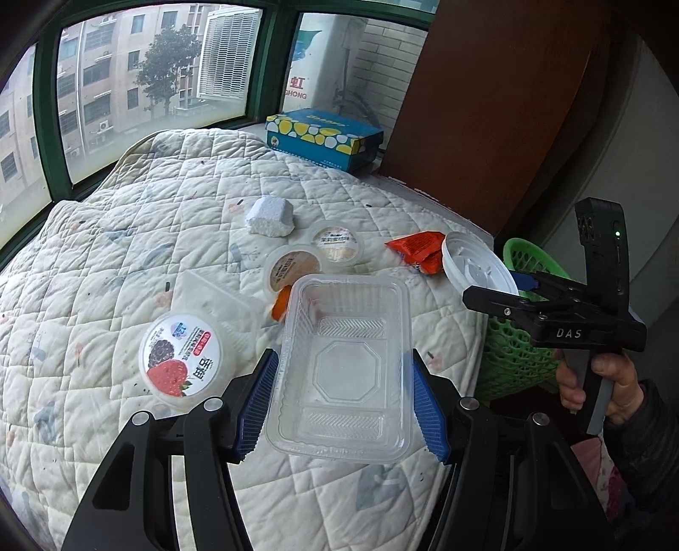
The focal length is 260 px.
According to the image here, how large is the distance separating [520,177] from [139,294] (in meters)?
0.635

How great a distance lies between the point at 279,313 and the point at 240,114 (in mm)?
732

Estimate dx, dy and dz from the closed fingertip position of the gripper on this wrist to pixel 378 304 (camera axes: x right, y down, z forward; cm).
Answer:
(2.1, -2.6, 0.2)

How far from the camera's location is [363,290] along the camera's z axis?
13.2cm

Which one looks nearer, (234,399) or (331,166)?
(234,399)

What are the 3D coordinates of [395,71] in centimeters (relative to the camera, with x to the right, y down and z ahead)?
(25.6, -97.4, 85.1)

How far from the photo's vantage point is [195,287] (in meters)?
0.256

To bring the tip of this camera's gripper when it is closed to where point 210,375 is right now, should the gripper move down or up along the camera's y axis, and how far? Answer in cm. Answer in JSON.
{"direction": "down", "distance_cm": 3.6}

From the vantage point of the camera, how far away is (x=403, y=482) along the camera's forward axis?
173mm

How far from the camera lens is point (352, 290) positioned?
0.132m

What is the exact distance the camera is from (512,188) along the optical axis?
406 mm

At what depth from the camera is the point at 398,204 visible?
0.454 metres

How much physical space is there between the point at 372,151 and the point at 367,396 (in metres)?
0.558

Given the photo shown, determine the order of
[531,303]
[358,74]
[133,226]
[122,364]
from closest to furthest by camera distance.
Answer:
[531,303] → [122,364] → [133,226] → [358,74]

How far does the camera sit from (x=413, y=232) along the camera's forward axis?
406 mm

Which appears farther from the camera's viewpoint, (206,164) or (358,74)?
(358,74)

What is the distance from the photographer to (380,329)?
129 millimetres

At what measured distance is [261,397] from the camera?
0.089 m

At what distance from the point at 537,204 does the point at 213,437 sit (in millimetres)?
993

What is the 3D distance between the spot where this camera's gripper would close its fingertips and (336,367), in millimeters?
9

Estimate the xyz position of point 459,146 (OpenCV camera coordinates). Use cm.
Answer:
(23.5, -27.7, 41.6)

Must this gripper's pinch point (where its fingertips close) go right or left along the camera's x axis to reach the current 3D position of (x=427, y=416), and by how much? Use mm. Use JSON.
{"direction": "right", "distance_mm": 31}

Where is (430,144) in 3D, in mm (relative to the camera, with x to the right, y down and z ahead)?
(184, -289, 443)

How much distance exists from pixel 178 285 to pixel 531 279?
377 millimetres

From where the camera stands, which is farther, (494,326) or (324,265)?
(494,326)

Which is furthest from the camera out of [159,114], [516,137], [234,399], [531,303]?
[159,114]

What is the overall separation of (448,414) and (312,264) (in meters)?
0.211
